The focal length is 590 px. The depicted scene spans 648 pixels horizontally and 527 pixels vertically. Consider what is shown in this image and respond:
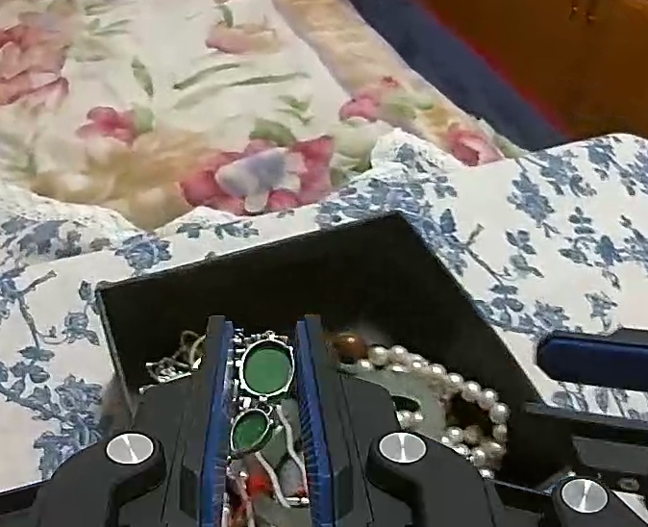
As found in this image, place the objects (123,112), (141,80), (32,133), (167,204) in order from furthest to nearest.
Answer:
(141,80), (123,112), (32,133), (167,204)

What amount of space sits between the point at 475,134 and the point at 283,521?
2.593 ft

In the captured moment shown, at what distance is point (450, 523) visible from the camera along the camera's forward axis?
0.231ft

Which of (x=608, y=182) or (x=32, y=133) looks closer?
(x=608, y=182)

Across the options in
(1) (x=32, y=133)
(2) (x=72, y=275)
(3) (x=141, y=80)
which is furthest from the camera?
(3) (x=141, y=80)

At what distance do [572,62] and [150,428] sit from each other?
1601mm

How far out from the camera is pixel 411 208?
1.088ft

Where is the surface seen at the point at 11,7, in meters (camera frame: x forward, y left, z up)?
(1.001, 0.635, 0.511)

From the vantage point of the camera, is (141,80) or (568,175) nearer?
(568,175)

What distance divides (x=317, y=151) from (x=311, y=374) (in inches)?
26.84

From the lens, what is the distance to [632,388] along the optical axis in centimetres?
16.1

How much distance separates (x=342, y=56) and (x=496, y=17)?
0.838 metres

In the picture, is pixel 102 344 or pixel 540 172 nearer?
pixel 102 344

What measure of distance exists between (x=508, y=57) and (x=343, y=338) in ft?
5.274

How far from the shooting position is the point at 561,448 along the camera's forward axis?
5.72 inches

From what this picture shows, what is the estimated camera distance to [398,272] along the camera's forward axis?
254mm

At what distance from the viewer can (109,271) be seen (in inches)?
10.74

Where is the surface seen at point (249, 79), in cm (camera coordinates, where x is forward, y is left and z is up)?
(92.0, 11.9, 29.7)

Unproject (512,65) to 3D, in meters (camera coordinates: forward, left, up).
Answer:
(1.614, -0.567, 0.564)

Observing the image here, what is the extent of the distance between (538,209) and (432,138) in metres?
0.526

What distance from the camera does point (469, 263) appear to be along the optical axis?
312mm

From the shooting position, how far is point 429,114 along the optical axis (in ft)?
2.930

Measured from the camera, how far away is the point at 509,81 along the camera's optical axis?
40.18 inches
